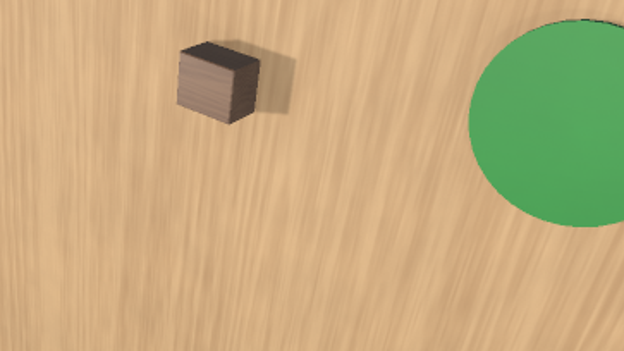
is point column 222, row 198 more distant from the lens than the coaster at column 583, row 123
Return a boolean. -> true
i need the depth for the block at column 217, row 81
(Unit: meters) -> 0.44 meters
Which object lies further away from the lens, point column 21, row 305 or point column 189, row 116? -> point column 21, row 305
Tell me the distance from the viewpoint to point column 344, row 100. (Unit: meters) -> 0.44 meters
Is the camera more than 0.7 meters away from point column 492, row 126? Return a boolean. -> false
Tell me how far into the scene point column 171, row 157 sits, measured from the camera. (Unit: meters) -> 0.52 meters
Please report the distance between the lens and point column 128, row 30. (Unit: meters) -> 0.50 meters
What's the spatial distance between point column 222, row 198 and the coaster at column 583, row 123 in meters? -> 0.24 meters
